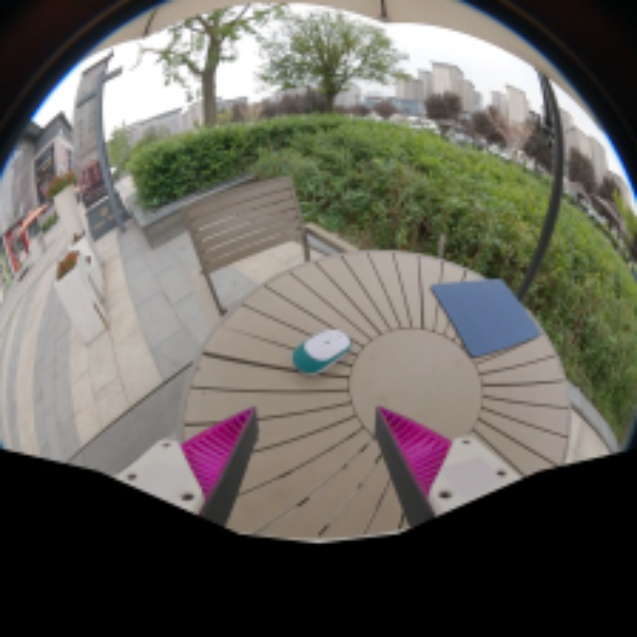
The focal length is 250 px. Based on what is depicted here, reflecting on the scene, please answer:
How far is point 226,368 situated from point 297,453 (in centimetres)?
19.2

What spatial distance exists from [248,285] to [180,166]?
195.5 centimetres

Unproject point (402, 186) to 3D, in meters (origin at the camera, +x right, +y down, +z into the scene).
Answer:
(0.644, -1.013, 1.653)

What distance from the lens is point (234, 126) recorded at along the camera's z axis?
7.733ft

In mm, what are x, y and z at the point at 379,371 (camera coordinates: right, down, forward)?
(99, 87, 392)

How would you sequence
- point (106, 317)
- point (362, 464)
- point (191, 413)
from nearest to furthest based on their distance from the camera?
point (362, 464)
point (191, 413)
point (106, 317)

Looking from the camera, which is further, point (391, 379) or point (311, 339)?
point (311, 339)

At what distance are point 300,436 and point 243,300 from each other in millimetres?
321

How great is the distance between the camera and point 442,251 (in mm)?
1569

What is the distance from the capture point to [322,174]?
206.7 centimetres

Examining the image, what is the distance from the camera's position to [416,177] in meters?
1.566

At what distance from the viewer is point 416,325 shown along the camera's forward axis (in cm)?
45.6

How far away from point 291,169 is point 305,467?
2417 mm

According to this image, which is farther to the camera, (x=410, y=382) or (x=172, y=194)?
(x=172, y=194)

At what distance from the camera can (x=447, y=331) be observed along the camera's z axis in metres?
0.443

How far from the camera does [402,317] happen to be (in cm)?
47.4

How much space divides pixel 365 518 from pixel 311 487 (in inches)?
3.35

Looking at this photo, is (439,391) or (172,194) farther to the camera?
(172,194)

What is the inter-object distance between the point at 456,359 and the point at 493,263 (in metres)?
1.393

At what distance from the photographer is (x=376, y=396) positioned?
36.1 centimetres

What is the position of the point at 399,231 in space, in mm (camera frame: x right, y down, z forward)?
(608, -647, 1733)

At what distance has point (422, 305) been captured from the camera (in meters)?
0.498

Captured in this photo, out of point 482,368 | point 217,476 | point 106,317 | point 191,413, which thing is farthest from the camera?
point 106,317
